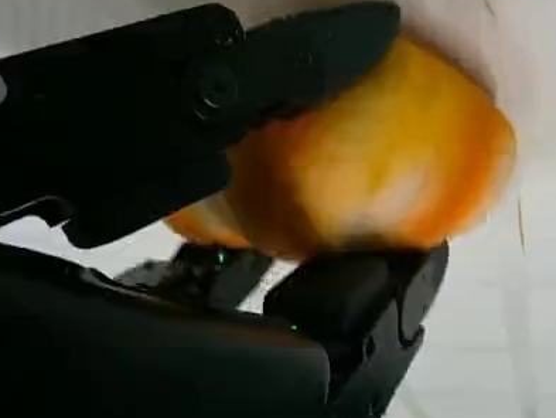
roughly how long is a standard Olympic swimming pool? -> An Olympic swimming pool is 50 metres long.
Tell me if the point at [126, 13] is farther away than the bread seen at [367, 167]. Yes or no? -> yes
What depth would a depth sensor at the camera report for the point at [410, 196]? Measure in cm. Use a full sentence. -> The picture puts the point at [410, 196] at a depth of 11.6 centimeters.
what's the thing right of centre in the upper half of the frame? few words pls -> Shiny orange-yellow rounded item, looks like bread
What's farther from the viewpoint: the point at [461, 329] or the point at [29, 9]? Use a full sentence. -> From the camera's viewpoint, the farther of the point at [461, 329] and the point at [29, 9] is the point at [461, 329].
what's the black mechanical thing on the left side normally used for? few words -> Gripping and holding objects
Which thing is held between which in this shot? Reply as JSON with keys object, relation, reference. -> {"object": "orange-yellow rounded item", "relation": "between", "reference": "black gripper fingers"}
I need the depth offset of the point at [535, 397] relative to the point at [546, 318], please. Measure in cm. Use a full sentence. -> The difference in camera distance, the point at [535, 397] minus the point at [546, 318], is 10.0 centimeters.
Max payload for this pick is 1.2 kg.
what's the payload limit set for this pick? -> The payload limit is 1.2 kg.
